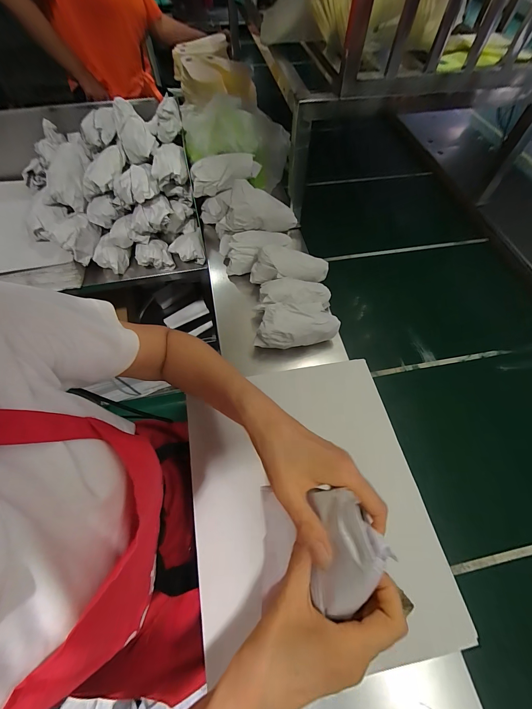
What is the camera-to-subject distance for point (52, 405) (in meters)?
0.228

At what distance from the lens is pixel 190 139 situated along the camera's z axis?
0.674m

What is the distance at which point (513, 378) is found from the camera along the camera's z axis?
21.99 inches

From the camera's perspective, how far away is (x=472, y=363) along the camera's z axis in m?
0.571

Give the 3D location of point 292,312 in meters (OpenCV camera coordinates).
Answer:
(0.047, -0.073, 0.500)

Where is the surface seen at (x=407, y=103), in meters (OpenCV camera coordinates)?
(0.274, -0.487, 0.557)

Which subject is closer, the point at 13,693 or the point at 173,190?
the point at 13,693

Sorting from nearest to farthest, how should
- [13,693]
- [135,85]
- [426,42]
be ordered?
[13,693] < [426,42] < [135,85]

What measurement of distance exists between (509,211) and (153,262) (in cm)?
90.8

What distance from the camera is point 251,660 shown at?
201mm

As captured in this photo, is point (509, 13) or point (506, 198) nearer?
point (509, 13)

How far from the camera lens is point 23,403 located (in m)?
0.206

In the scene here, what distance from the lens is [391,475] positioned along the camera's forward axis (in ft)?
1.294

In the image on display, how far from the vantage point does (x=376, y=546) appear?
0.184m

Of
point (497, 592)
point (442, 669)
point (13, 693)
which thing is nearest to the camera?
point (13, 693)

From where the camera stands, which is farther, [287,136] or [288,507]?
[287,136]

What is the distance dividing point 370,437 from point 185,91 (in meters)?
1.218

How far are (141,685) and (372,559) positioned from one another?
1.453 ft

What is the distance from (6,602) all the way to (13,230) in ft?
2.926

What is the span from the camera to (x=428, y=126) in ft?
3.434

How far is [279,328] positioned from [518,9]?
0.772 m

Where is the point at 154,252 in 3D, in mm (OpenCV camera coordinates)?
(-264, -242, 681)

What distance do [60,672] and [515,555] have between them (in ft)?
1.818
